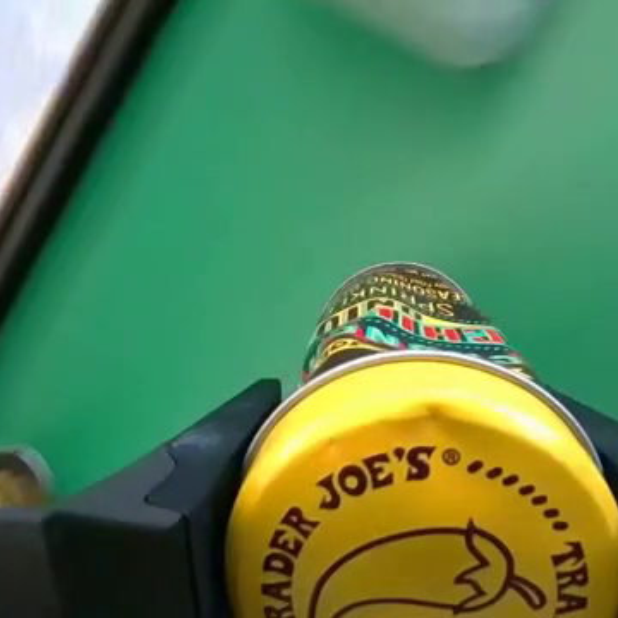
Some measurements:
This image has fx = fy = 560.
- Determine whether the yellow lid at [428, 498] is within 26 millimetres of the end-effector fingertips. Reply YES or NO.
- NO
